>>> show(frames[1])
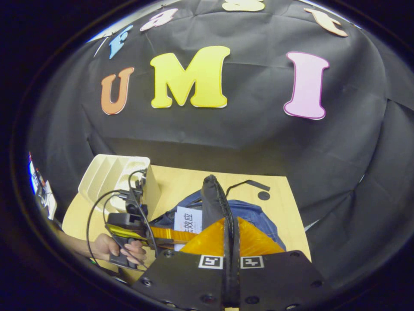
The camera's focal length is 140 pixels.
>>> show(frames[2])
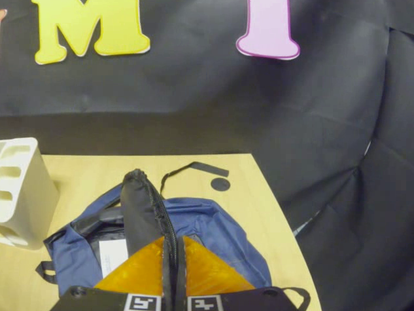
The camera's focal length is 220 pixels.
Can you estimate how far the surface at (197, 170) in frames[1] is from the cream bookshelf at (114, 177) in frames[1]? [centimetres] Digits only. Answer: 43.6
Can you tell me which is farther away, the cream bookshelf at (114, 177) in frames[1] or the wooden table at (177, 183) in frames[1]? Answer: wooden table
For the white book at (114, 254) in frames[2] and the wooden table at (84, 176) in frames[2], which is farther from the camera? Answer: wooden table
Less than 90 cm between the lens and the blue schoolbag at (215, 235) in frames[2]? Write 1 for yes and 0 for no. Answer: 1
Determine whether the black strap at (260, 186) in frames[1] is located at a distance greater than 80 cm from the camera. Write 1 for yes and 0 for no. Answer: 0
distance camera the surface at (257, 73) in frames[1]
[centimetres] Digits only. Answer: 41.9
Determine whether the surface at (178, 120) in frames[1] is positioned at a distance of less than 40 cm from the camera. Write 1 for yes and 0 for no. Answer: 0
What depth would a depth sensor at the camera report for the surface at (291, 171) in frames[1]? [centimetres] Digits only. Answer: 60.9
